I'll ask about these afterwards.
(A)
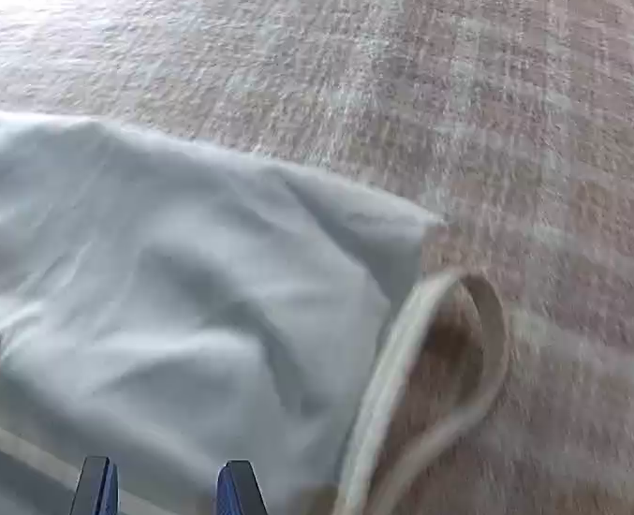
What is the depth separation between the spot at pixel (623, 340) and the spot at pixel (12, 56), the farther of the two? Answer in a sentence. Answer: The additional distance from the camera to the spot at pixel (12, 56), beyond the spot at pixel (623, 340), is 8.0cm.
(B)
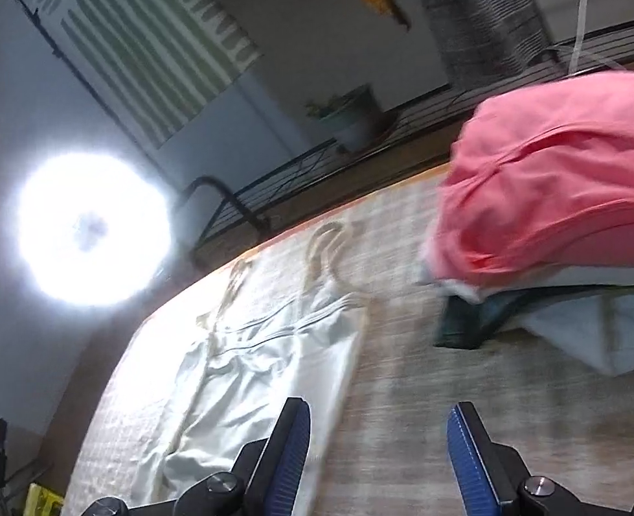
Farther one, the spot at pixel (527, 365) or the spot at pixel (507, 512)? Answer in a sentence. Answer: Of the spot at pixel (527, 365) and the spot at pixel (507, 512), the more remote from the camera is the spot at pixel (527, 365).
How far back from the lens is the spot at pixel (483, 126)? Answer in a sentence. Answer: From where the picture was taken, the spot at pixel (483, 126) is about 24.6cm away.
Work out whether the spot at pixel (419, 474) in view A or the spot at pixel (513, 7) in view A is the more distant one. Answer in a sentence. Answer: Of the spot at pixel (419, 474) in view A and the spot at pixel (513, 7) in view A, the one sitting further away is the spot at pixel (513, 7) in view A.
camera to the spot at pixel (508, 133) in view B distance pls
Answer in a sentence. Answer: The camera is separated from the spot at pixel (508, 133) in view B by 22.4cm.
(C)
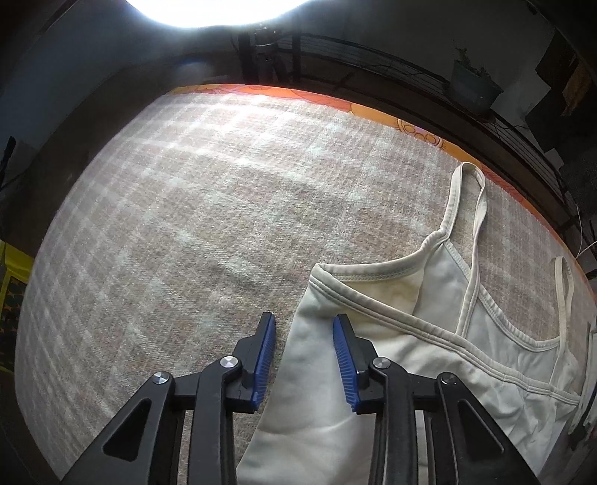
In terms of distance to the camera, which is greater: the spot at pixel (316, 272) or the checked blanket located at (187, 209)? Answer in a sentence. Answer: Looking at the spot at pixel (316, 272) and the checked blanket located at (187, 209), the one further back is the checked blanket located at (187, 209).
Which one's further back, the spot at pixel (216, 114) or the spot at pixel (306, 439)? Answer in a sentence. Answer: Of the spot at pixel (216, 114) and the spot at pixel (306, 439), the more remote from the camera is the spot at pixel (216, 114).
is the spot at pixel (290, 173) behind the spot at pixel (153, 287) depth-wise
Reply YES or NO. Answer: YES
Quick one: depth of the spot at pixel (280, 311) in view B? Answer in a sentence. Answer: The range from the camera to the spot at pixel (280, 311) in view B is 42.8cm.
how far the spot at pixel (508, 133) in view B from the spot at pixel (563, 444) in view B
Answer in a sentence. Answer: The straight-line distance between the spot at pixel (508, 133) in view B and the spot at pixel (563, 444) in view B is 18.9cm.
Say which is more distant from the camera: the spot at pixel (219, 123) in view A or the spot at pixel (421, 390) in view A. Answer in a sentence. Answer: Ranking the spot at pixel (219, 123) in view A and the spot at pixel (421, 390) in view A by depth, the farther comes out as the spot at pixel (219, 123) in view A.
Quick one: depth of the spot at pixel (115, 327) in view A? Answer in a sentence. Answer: Relative to the camera, the spot at pixel (115, 327) in view A sits at a depth of 15.4cm.
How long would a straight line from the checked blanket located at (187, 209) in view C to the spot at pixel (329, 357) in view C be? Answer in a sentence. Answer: Between the checked blanket located at (187, 209) in view C and the spot at pixel (329, 357) in view C, the distance is 14.2cm.
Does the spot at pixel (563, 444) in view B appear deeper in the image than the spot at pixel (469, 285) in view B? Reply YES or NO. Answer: NO
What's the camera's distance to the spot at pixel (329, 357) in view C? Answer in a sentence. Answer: The camera's distance to the spot at pixel (329, 357) in view C comes out to 11.2cm.
